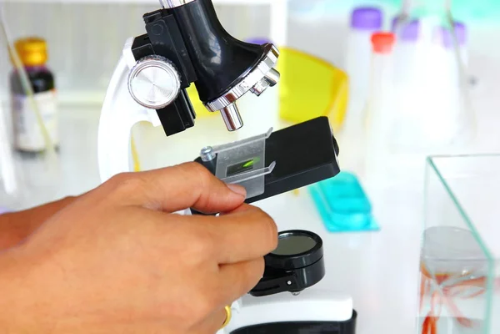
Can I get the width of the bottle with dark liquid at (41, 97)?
Approximately 4.2 centimeters.
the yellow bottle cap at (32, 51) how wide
Just about 3.4 centimeters.
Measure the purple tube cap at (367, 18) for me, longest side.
My estimate is 3.2 centimeters.
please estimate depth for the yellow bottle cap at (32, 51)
Somewhere near 101.8 centimeters.
